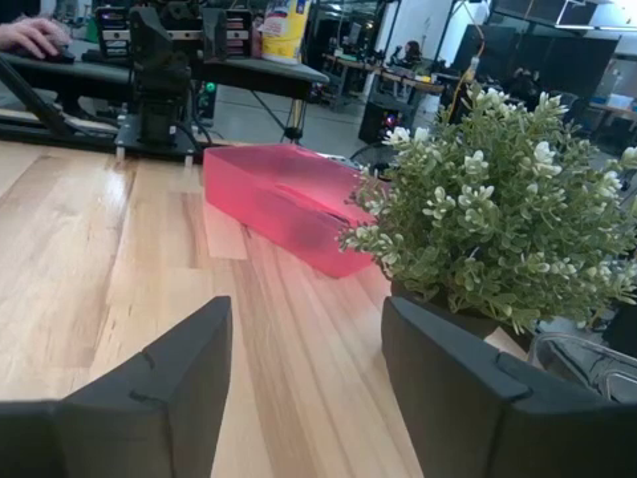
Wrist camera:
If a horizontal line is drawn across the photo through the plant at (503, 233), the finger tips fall below it.
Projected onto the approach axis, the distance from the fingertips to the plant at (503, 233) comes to 12 centimeters.
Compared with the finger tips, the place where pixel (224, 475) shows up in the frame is lower.
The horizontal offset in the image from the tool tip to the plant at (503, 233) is 12 centimeters to the right.
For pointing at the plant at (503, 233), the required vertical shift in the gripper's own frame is down.
